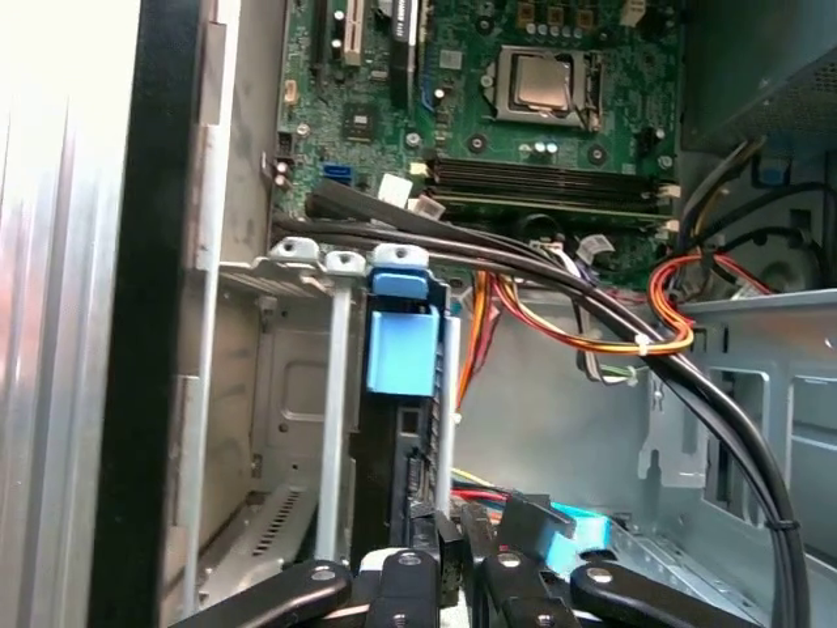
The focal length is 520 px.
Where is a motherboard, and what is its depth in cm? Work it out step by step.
Location: (521, 114)
Opposite edges: (278, 128), (676, 139)
Span in the image = √((676 - 278)² + (139 - 128)²) = 398 px
Physical span ≈ 24.6 cm
Distance = focal length · physical span / span in the image = 520 · 24.6 / 398 = 32.1 cm
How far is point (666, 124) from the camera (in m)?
0.322
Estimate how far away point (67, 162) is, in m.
0.318
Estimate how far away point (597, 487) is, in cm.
32.9
